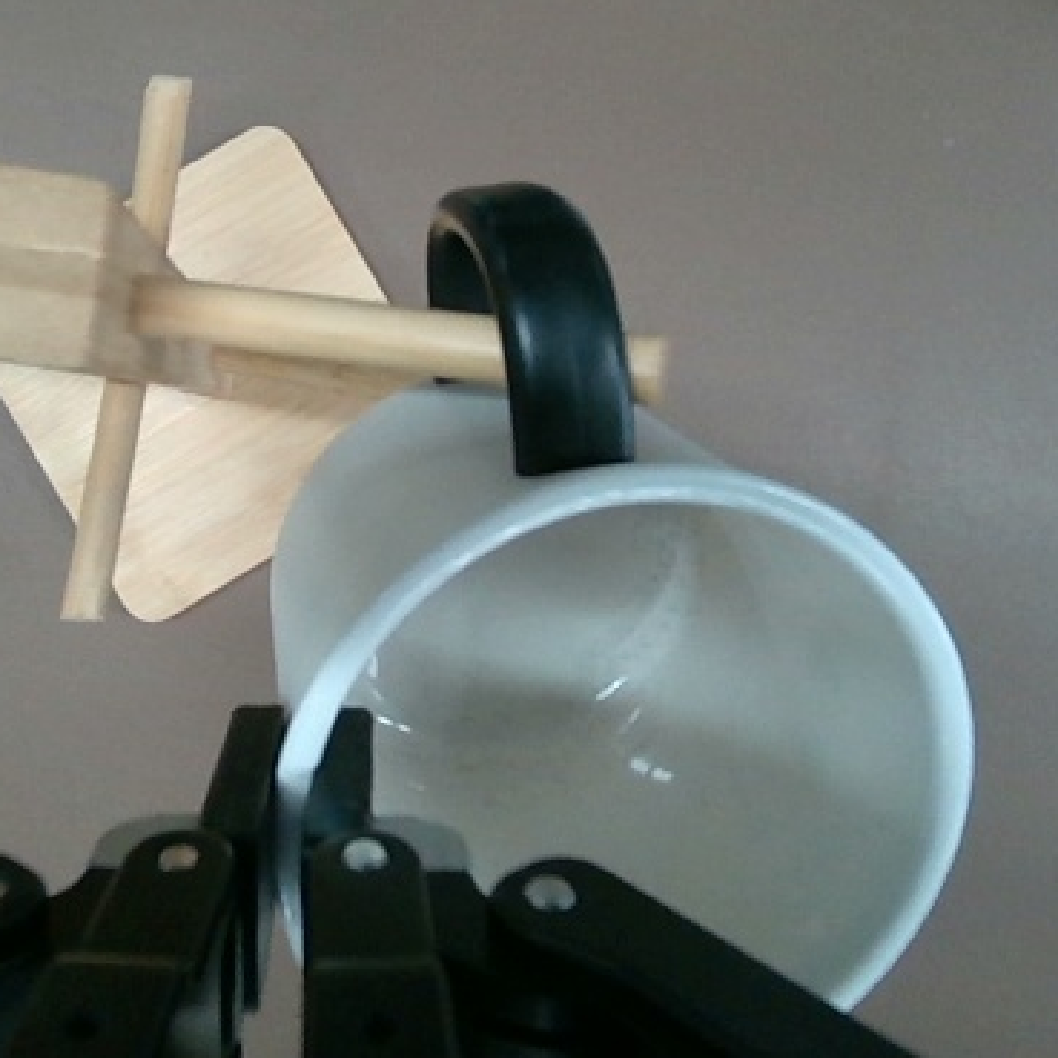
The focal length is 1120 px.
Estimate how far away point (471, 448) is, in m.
0.164
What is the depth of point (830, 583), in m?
0.164
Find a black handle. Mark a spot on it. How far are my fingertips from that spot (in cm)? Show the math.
Where the fingertips would meet: pixel (297, 810), depth ≈ 16.4 cm
Black handle: pixel (514, 250), depth ≈ 14.6 cm
Ahead = object depth − fingertip depth = 14.6 − 16.4 = -1.8 cm
Right of the fingertips ≈ 3.0 cm
Down from the fingertips ≈ -8.1 cm
Distance = √(ahead² + right² + down²) = √((-1.8)² + 3.0² + (-8.1)²) = 8.8 cm
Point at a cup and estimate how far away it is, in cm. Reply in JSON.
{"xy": [640, 663], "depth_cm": 21.4}
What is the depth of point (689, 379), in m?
0.491
